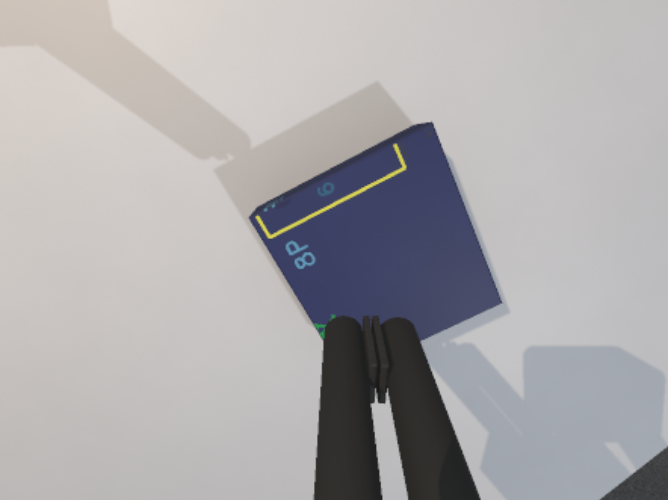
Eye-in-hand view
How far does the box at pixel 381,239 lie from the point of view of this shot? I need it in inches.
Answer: 5
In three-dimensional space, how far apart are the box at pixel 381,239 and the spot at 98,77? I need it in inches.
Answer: 5
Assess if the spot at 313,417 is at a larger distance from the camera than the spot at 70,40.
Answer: Yes.
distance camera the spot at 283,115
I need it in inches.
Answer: 5
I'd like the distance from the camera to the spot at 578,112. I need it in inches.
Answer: 5
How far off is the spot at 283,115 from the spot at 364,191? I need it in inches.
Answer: 2
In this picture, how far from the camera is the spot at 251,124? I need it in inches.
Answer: 5
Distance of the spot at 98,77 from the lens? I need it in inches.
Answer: 5
